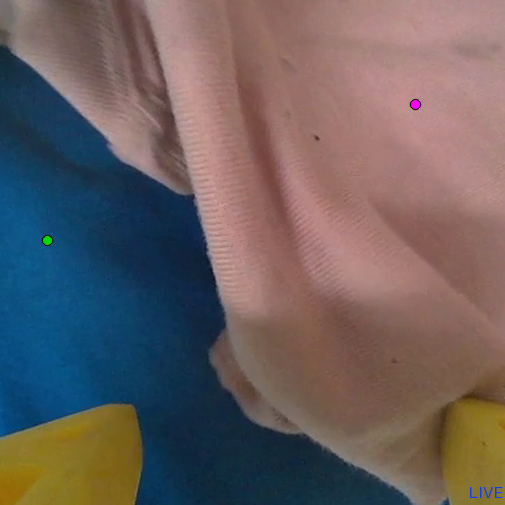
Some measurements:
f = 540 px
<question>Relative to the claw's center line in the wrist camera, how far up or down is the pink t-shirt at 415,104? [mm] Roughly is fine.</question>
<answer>42 mm up</answer>
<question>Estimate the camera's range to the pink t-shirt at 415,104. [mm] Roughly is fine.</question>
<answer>About 130 mm</answer>
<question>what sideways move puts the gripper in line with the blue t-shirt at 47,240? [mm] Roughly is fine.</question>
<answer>62 mm left</answer>
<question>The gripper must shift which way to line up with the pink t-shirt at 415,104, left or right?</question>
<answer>Right</answer>
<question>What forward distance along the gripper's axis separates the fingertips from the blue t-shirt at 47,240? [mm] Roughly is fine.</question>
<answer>About 54 mm</answer>
